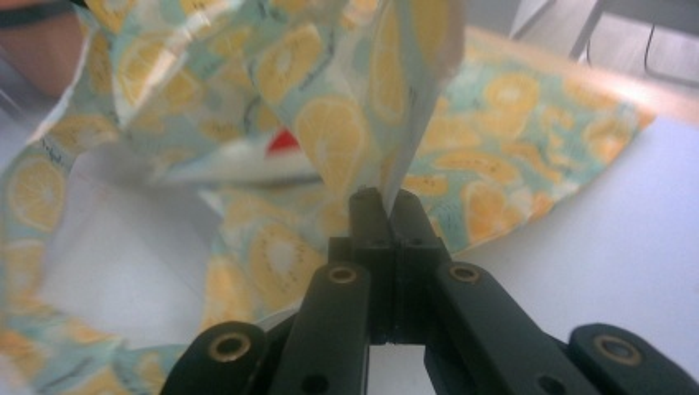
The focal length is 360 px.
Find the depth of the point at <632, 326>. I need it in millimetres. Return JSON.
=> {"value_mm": 221}
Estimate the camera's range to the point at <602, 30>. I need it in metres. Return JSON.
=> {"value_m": 1.770}
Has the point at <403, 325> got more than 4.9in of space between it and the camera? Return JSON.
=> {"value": false}
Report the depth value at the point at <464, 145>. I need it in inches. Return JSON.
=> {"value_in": 12.0}
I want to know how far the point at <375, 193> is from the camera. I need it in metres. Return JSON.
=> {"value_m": 0.119}
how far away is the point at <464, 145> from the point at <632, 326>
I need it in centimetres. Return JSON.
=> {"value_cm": 17.0}
